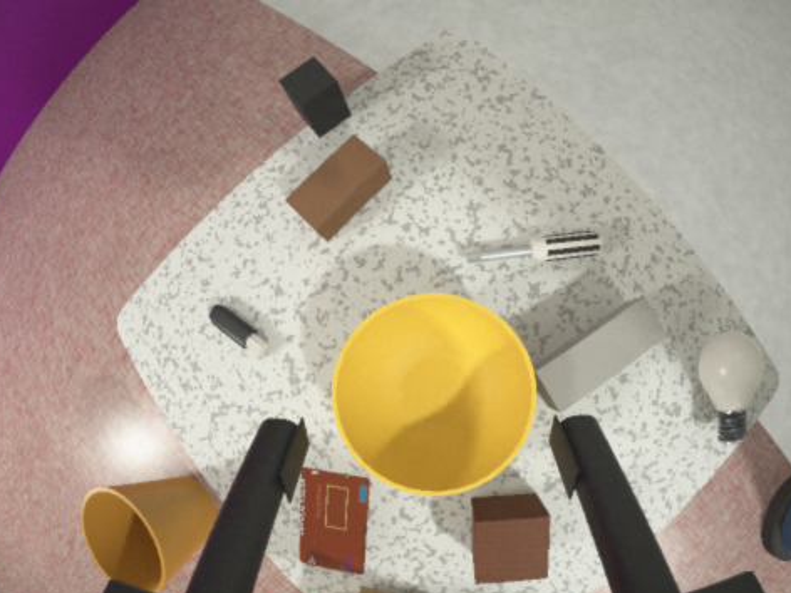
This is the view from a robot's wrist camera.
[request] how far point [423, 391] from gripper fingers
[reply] 18.4cm
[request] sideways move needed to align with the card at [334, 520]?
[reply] left 7.3cm
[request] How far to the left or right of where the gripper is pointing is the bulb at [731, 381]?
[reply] right 21.4cm
